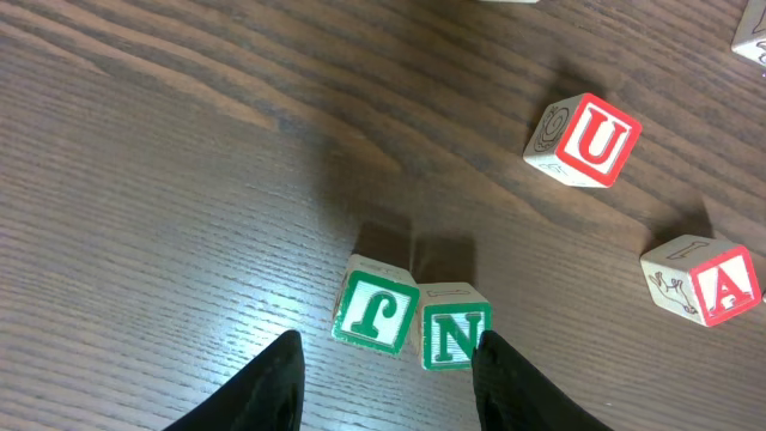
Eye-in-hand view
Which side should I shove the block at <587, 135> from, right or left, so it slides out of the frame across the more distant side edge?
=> right
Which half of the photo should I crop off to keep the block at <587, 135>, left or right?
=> left
